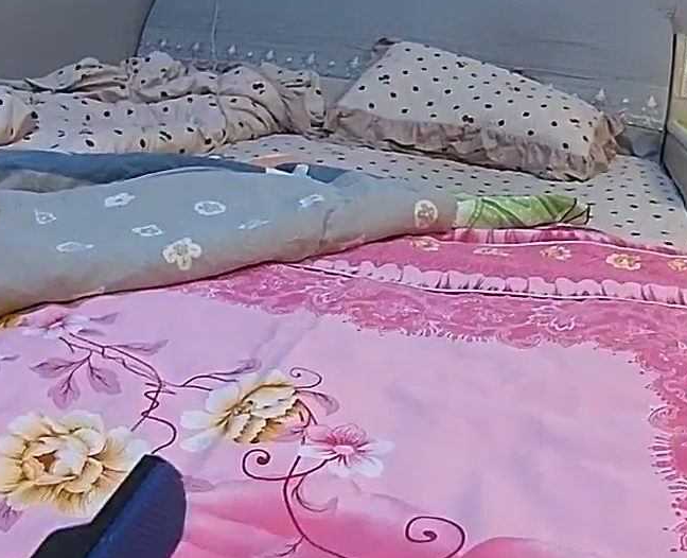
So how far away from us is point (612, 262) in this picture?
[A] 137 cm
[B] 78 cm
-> B
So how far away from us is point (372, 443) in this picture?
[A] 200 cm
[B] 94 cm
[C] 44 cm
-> C
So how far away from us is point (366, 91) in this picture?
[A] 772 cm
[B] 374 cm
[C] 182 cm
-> C
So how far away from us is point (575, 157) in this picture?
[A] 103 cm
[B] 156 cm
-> B
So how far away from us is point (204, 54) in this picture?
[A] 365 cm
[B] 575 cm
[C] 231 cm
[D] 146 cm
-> C
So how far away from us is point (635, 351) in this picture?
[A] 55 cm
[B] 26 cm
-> A
